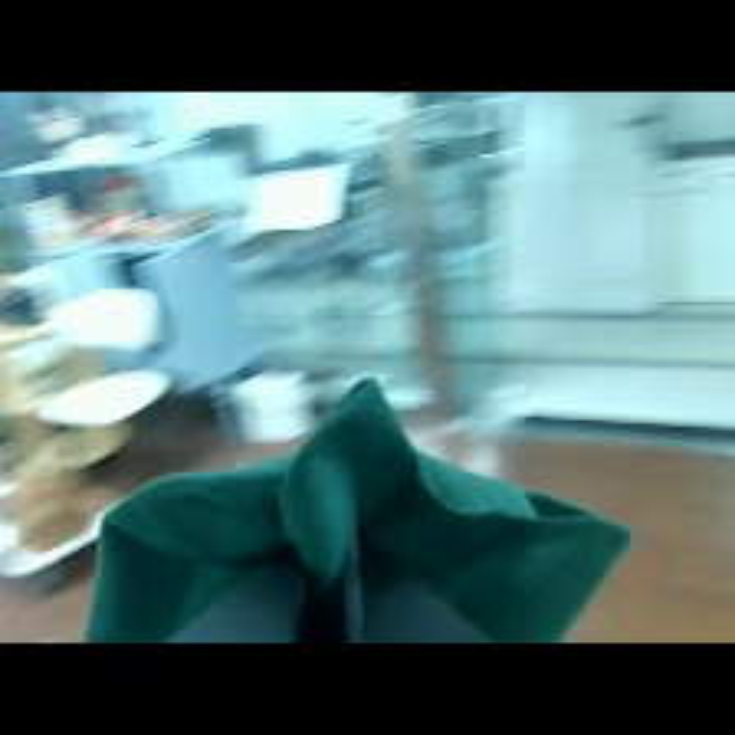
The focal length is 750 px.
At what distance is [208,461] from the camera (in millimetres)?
1497

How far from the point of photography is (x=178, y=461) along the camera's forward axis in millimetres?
1512
